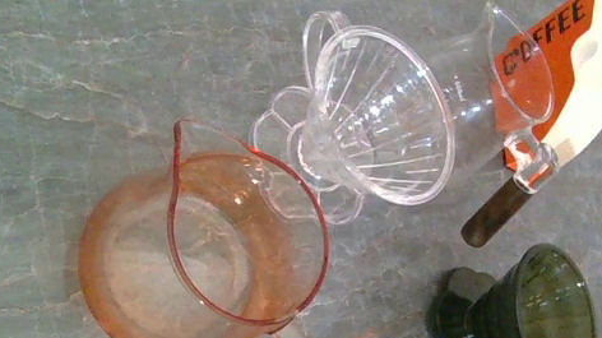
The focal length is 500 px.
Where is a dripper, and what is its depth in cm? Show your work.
Location: (390, 120)
Edges: (257, 121), (551, 106)
Apparent size = sqrt((551 - 257)**2 + (121 - 106)**2) = 294 px
Real size ~ 20.6 cm
Distance from the camera = focal length * real size / apparent size = 500 * 20.6 / 294 = 35.0 cm
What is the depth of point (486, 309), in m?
0.356
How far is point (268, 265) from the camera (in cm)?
30.3
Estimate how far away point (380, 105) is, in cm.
32.3
